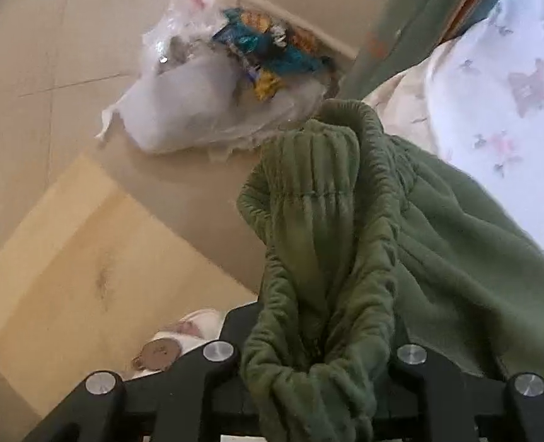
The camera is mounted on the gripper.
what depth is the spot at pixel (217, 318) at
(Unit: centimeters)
About 51 cm.
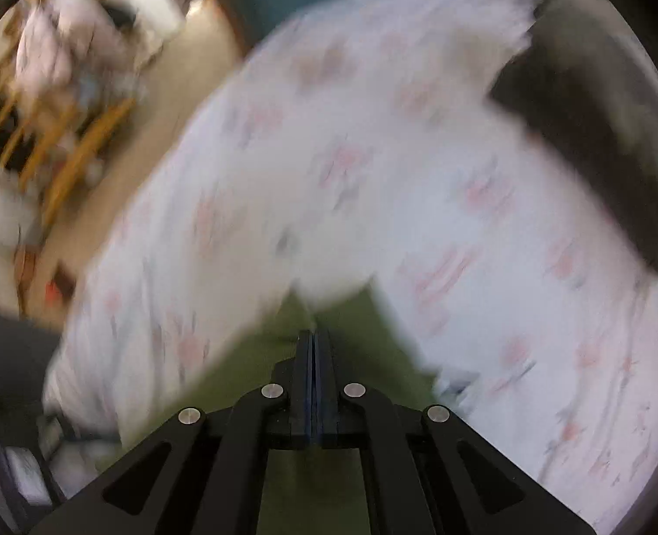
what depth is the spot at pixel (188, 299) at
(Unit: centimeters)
About 17 cm.
